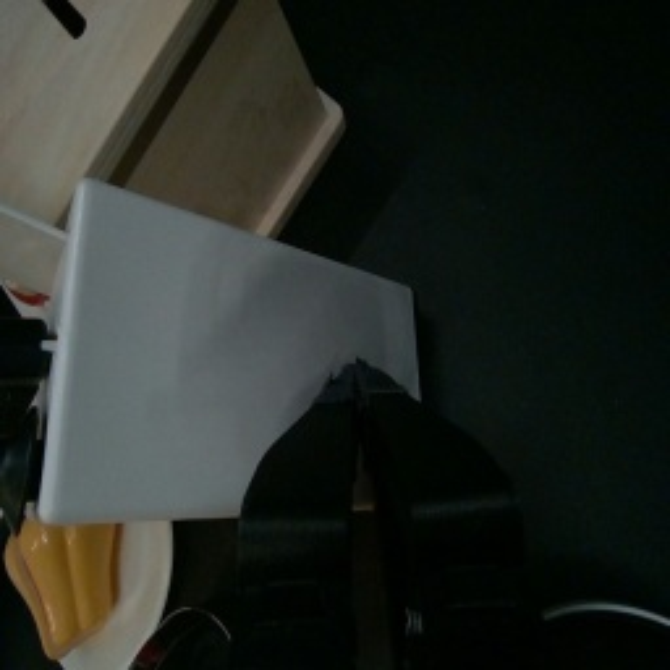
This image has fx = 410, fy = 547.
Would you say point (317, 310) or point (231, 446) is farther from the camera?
Point (317, 310).
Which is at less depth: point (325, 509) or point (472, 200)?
Point (325, 509).
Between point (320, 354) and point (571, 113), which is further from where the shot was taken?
Point (571, 113).
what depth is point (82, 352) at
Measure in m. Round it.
0.10 m.
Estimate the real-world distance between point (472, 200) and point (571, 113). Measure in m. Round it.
0.05 m.
